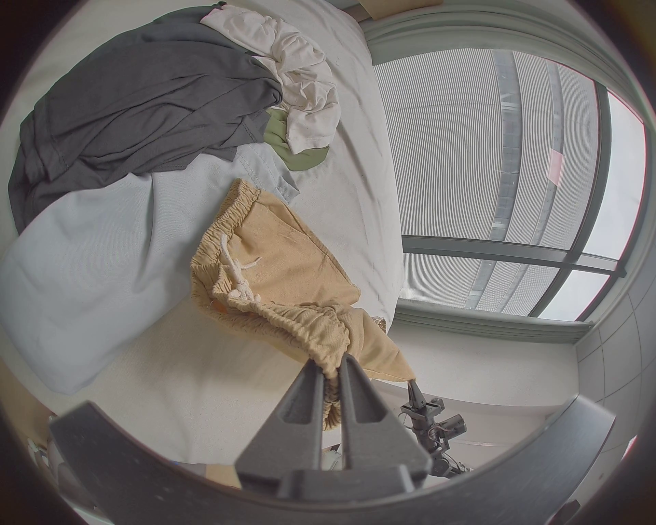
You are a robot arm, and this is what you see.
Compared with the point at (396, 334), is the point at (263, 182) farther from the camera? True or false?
false
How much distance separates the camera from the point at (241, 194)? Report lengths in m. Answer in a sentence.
The photo places the point at (241, 194) at a depth of 0.19 m.
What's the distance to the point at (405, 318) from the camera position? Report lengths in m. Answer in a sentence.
The z-distance from the camera to the point at (405, 318) is 1.94 m.
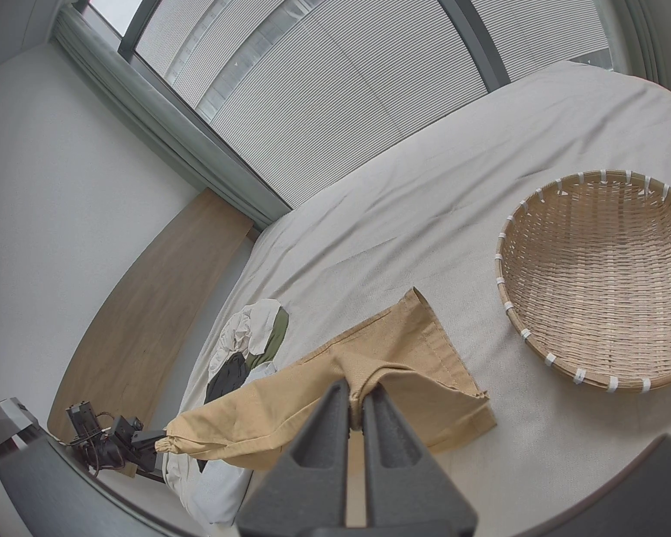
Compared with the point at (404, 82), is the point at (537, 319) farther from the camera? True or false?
false
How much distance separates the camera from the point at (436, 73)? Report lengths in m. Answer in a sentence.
The photo places the point at (436, 73) at a depth of 0.77 m.
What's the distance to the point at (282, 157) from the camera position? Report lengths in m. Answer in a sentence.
The z-distance from the camera to the point at (282, 157) is 1.22 m.
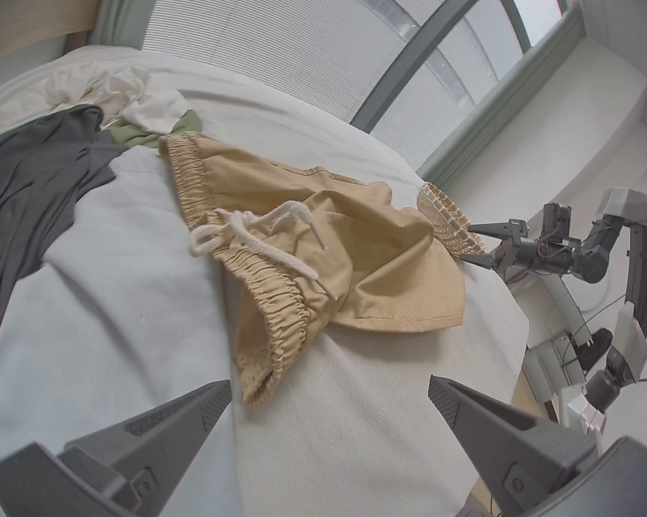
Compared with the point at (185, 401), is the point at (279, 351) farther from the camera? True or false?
true
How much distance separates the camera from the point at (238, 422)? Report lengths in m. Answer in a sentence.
The photo places the point at (238, 422) at a depth of 0.11 m.
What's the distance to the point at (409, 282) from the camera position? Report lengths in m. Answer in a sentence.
The z-distance from the camera to the point at (409, 282) is 0.25 m.
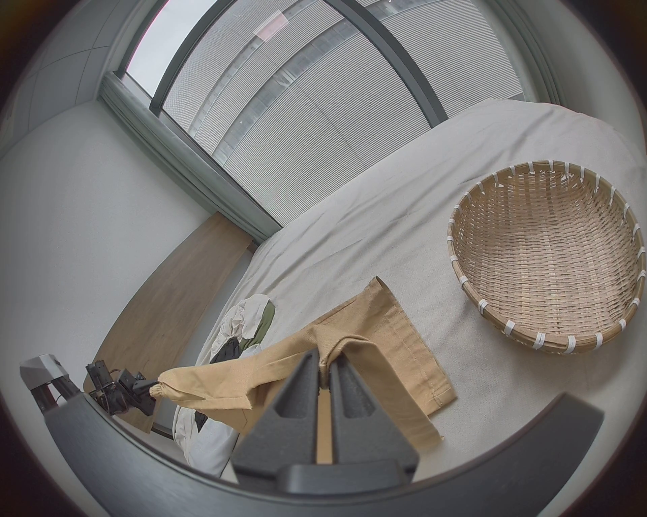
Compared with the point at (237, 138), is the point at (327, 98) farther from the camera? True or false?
false
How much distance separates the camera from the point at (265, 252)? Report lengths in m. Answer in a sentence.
The photo places the point at (265, 252) at a depth of 1.15 m.
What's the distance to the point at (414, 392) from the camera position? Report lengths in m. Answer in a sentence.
The z-distance from the camera to the point at (414, 392) is 0.17 m.
